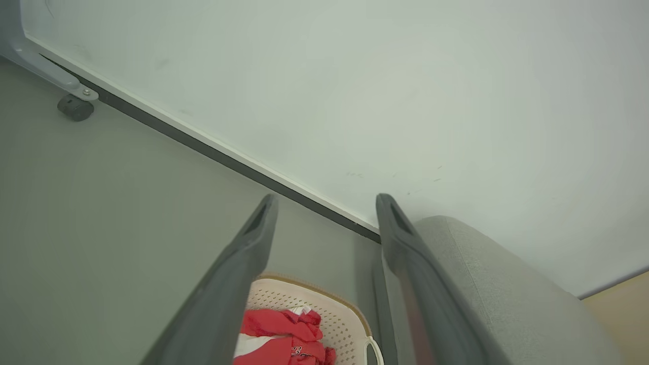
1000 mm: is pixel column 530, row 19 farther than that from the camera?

No.

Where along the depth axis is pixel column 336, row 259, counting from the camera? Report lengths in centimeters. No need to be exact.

Around 78 cm.

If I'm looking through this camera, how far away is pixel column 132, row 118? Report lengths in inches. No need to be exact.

The depth is 25 in.

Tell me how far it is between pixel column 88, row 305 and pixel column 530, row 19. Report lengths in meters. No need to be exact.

Estimated: 0.99 m.

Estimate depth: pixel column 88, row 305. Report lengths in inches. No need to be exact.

Somewhere near 15 in.

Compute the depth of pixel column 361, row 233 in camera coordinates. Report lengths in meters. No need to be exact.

I'd say 0.90 m.

